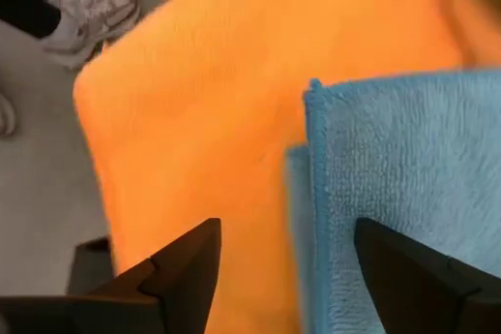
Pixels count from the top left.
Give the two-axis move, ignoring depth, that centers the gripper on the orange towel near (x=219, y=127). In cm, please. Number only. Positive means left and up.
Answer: [+3.0, +2.8]
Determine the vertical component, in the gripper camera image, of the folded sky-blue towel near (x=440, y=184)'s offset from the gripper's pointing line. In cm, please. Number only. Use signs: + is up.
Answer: +1.5
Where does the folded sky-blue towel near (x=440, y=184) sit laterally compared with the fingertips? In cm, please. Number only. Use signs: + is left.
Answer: -5.1
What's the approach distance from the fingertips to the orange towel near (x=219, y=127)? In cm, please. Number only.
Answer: 4.0
